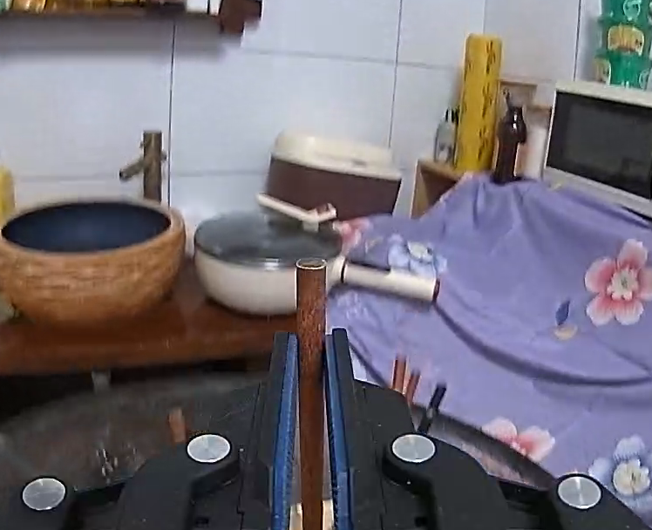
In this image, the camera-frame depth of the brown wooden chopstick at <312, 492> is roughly 0.12 metres.
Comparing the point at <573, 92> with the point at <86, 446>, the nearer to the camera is the point at <86, 446>.
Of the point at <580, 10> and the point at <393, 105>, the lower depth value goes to the point at <580, 10>.
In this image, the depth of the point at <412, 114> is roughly 1.45 metres.
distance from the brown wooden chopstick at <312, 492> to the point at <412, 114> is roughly 1.43 metres
